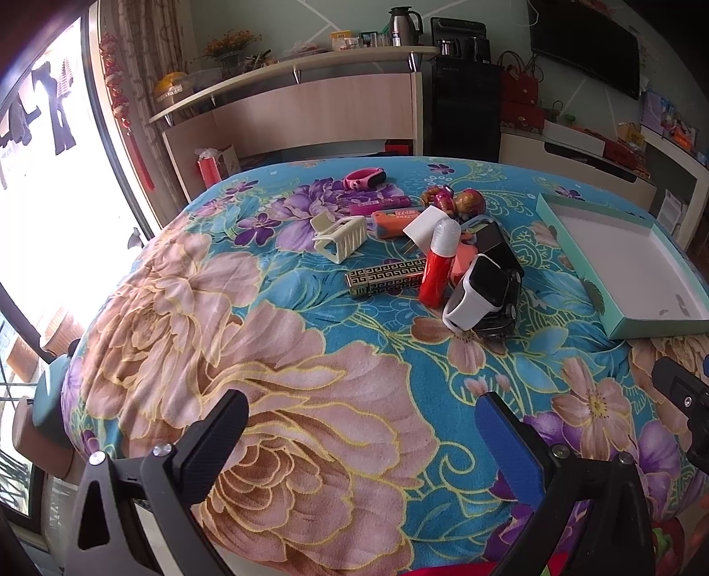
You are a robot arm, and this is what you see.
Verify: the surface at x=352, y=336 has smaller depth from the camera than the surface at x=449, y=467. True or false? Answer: False.
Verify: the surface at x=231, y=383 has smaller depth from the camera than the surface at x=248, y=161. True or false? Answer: True.
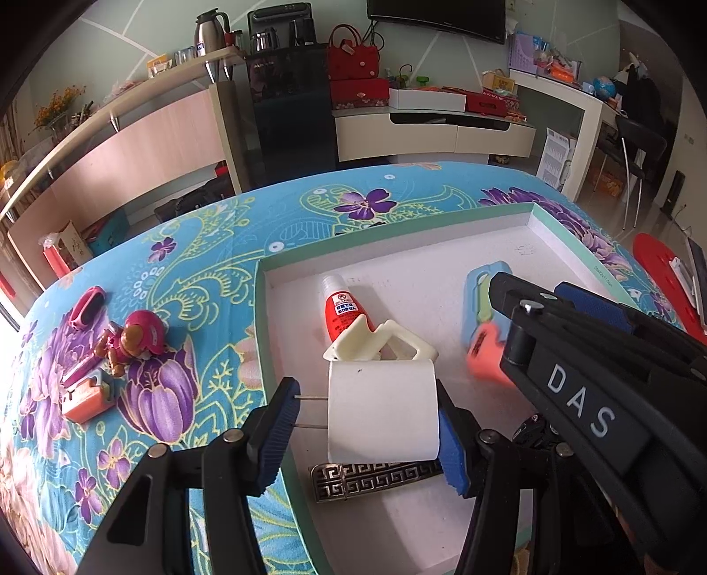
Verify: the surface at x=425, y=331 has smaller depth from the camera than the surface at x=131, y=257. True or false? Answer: True.
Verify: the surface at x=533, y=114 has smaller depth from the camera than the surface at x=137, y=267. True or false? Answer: False.
